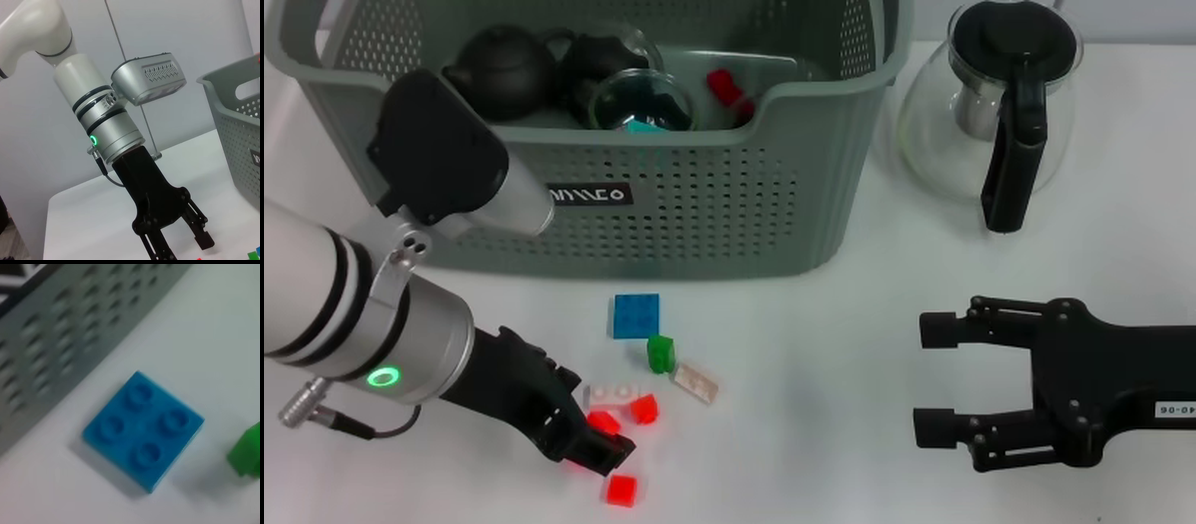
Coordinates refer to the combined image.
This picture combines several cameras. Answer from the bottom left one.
From the lens, the blue plate block seen at (142, 430) is about 217 millimeters away.
A gripper closing on the blue plate block seen at (142, 430) needs an opening of about 31 millimeters.
